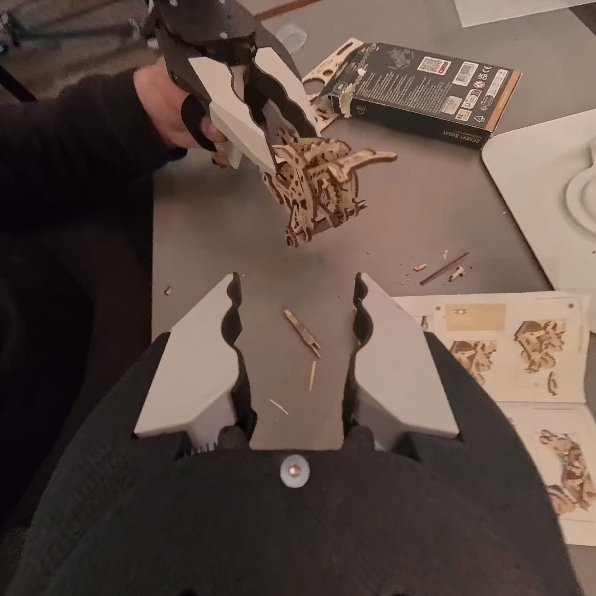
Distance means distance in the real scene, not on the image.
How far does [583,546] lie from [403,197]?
30.6cm

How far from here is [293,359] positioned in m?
0.240

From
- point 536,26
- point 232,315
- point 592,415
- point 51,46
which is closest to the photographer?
point 232,315

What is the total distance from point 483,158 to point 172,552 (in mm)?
370

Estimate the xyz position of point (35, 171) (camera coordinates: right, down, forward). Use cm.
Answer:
(-30.1, -14.5, 28.7)

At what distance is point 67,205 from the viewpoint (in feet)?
1.078

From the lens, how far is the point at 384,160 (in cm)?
16.5

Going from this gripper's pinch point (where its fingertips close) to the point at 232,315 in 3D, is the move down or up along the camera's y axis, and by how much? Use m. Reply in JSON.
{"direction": "down", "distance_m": 0.022}

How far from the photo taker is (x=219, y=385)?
0.232 feet

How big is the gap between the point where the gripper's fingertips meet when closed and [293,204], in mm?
67

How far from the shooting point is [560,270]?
22.1 cm

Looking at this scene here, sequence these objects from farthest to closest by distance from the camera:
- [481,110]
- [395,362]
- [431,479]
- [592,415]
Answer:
[481,110], [592,415], [395,362], [431,479]

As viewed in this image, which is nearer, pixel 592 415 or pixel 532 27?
pixel 592 415

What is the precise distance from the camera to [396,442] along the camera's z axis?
0.064 m

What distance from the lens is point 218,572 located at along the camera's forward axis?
38mm

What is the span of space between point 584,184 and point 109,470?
1.274 feet

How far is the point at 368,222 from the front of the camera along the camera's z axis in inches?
10.69

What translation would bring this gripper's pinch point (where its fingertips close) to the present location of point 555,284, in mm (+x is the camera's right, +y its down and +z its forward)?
(224, 3, 66)

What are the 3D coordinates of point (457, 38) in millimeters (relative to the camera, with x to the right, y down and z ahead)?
(212, -343, 331)

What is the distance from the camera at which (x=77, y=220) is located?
0.339 metres

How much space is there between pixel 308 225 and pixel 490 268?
183 millimetres

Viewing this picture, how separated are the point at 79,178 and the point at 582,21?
0.641m

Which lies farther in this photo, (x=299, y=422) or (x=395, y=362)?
(x=299, y=422)

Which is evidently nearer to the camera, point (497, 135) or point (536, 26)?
point (497, 135)

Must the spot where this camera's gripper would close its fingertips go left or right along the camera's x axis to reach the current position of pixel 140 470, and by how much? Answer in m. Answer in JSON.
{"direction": "left", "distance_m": 0.034}

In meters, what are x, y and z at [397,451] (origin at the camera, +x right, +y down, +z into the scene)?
(0.026, 0.040, 0.065)

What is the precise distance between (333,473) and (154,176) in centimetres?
41.5
